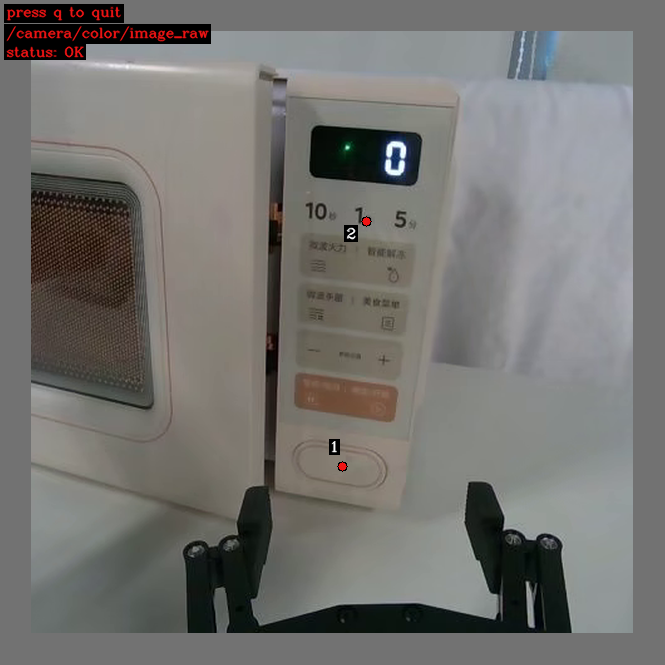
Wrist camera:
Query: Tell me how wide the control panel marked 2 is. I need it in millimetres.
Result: 84 millimetres.
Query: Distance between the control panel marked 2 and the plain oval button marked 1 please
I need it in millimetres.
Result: 145 millimetres.
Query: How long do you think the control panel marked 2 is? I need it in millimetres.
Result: 234 millimetres.
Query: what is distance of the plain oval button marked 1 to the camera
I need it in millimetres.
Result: 295 millimetres.
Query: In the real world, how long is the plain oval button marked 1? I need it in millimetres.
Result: 56 millimetres.
